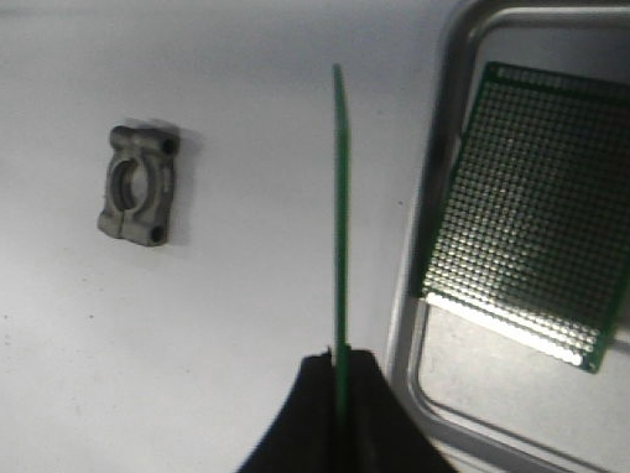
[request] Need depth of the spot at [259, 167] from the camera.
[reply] Around 25.2 cm.
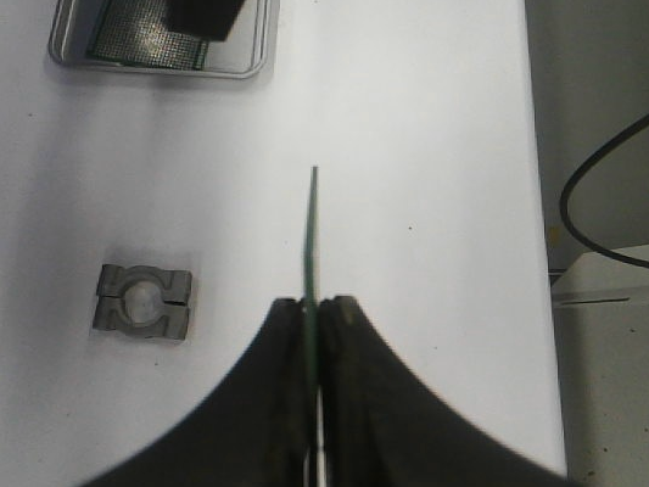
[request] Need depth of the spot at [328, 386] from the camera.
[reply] Around 10.2 cm.
